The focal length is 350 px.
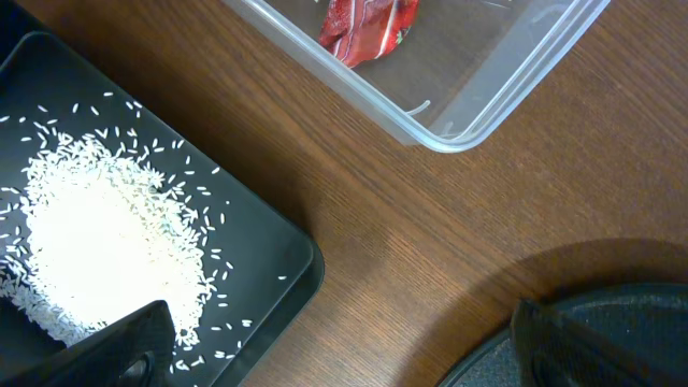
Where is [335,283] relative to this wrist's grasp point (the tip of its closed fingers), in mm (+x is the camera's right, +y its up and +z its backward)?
(-6, -30, -155)

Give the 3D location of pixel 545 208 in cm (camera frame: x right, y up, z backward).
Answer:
(14.4, -1.0, -25.1)

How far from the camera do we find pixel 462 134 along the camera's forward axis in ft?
0.498

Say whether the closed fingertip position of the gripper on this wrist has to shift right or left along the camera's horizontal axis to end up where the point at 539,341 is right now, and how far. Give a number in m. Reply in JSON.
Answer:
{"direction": "right", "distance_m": 0.047}

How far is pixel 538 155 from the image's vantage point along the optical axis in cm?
24.9

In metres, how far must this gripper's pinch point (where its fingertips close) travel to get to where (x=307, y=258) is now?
0.151

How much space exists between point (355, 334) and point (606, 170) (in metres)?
0.218

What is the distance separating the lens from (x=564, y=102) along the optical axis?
248mm

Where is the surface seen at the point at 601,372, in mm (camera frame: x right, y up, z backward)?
(47, -33, -64)

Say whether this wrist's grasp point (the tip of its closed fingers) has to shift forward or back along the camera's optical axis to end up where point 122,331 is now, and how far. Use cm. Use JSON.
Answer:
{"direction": "back", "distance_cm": 2.1}

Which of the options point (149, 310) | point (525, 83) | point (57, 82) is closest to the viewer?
point (149, 310)

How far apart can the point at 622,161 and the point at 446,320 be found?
6.79 inches

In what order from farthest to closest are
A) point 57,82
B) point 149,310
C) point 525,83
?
point 57,82, point 525,83, point 149,310

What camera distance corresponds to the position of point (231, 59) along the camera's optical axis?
24.3 centimetres

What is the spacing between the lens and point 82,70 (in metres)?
0.235

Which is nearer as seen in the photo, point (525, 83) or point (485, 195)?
point (525, 83)

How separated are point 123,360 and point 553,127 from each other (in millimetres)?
276

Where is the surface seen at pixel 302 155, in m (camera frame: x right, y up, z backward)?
(-0.030, 0.028, -0.246)

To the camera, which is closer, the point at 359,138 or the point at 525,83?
the point at 525,83

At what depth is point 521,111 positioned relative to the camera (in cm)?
24.8

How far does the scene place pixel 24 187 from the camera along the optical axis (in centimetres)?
23.8

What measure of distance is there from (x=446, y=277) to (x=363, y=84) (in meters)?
0.162

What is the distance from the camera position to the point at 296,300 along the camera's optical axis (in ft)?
0.793

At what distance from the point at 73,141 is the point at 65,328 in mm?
131

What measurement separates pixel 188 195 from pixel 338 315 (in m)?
0.135

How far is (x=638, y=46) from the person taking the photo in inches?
9.76

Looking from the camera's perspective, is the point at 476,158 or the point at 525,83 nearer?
the point at 525,83
